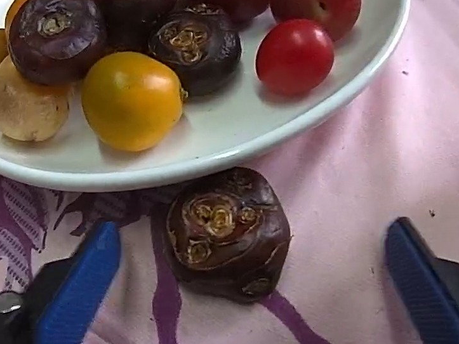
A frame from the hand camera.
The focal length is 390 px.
Q: Looking at the picture, what's the actual width of the small red tomato @ <297, 48>, in inches?
A: 1.2 inches
Q: Measure the straight-line distance from the small red tomato @ <297, 48> to the dark purple fruit @ <58, 31>. Give it in inches.
A: 3.6 inches
Q: i need the depth for the dark purple fruit @ <58, 31>
Give it in inches.
A: 5.3 inches
Q: Along the viewing direction, how far away is the white plate, in inches?
A: 6.2 inches
